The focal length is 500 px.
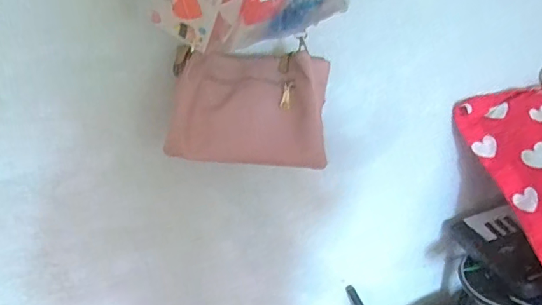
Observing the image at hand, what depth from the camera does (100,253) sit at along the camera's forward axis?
854mm

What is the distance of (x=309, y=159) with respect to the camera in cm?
70.6

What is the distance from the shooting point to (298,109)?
0.71 meters

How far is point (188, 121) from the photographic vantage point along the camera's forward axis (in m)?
0.71

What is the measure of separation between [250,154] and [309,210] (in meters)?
0.32

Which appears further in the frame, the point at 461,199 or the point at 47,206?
the point at 461,199

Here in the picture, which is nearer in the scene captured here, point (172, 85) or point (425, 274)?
point (172, 85)

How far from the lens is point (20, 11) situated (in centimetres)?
65.4

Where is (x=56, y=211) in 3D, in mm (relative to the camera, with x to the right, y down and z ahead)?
(-337, 93, 791)

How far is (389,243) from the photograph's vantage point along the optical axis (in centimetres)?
110.9

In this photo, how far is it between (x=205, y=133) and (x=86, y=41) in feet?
0.68

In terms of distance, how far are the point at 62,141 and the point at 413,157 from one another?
2.232 feet

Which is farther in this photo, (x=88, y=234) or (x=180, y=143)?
(x=88, y=234)

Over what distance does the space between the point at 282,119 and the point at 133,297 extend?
46.6 cm

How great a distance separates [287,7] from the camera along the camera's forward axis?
1.871ft

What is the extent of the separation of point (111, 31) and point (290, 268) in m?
0.59

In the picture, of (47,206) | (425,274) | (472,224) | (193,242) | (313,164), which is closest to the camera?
(313,164)

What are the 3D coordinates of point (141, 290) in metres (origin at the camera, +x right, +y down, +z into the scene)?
(-0.238, 0.255, 0.928)

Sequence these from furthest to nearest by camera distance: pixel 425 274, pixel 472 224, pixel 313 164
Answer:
pixel 425 274 > pixel 472 224 > pixel 313 164

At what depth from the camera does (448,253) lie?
3.835 feet

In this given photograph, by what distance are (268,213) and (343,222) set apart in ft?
0.66

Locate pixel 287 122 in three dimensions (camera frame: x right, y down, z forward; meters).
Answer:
(0.024, -0.043, 0.712)

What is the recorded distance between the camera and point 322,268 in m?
1.07
